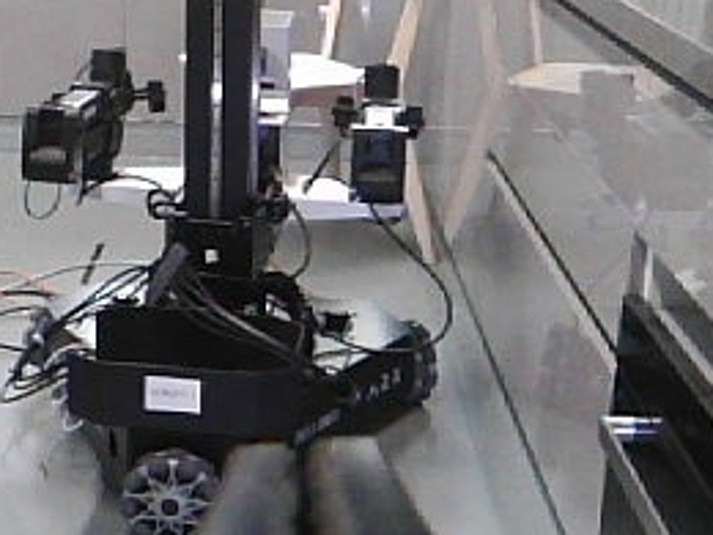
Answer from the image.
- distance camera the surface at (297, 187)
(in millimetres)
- About 2368 mm.
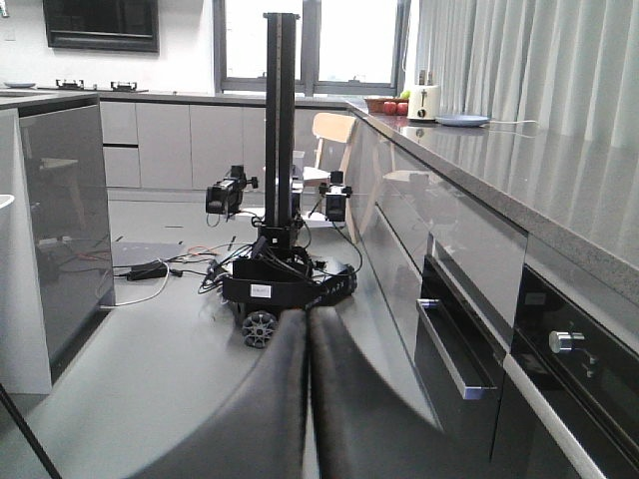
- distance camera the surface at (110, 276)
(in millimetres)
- About 2189 mm.
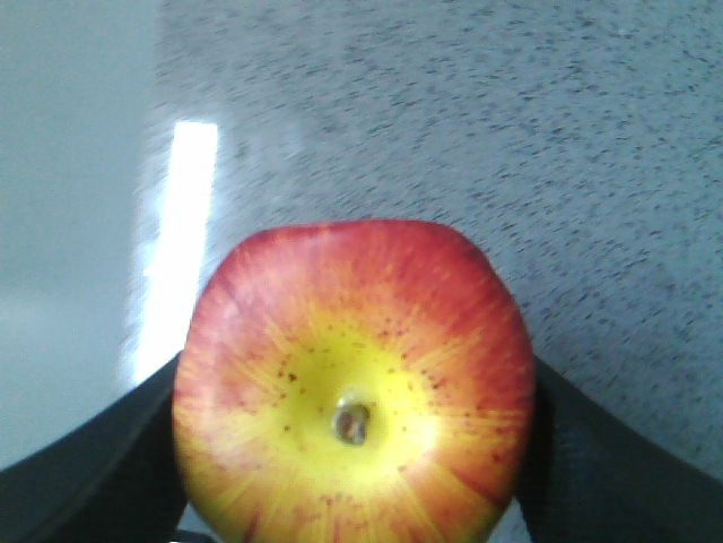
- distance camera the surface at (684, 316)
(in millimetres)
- About 245 mm.
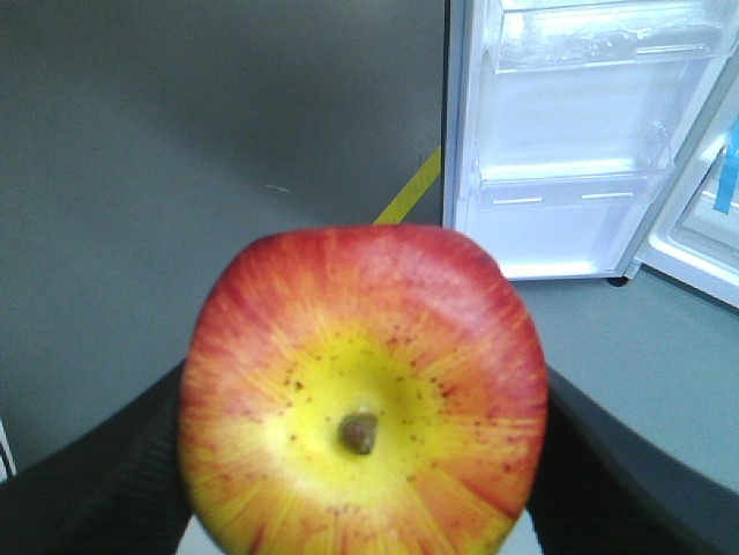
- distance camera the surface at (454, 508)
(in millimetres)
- About 92 mm.
